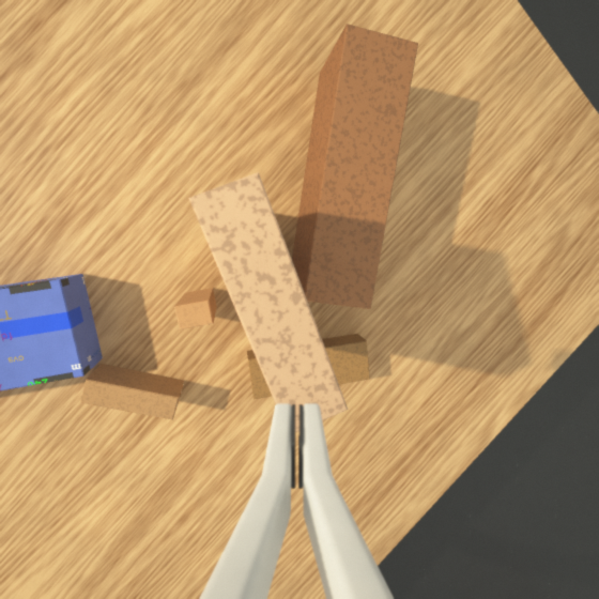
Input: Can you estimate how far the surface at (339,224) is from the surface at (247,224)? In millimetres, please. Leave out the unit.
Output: 135
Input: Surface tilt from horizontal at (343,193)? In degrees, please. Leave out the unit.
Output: 0
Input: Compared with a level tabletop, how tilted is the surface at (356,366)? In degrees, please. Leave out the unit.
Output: 0
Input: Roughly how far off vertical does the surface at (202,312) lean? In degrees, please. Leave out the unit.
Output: 90
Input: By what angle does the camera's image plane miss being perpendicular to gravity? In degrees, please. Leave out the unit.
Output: 13
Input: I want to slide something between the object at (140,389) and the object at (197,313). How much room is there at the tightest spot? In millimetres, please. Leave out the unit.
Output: 61
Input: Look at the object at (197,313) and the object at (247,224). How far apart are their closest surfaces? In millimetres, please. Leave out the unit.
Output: 22
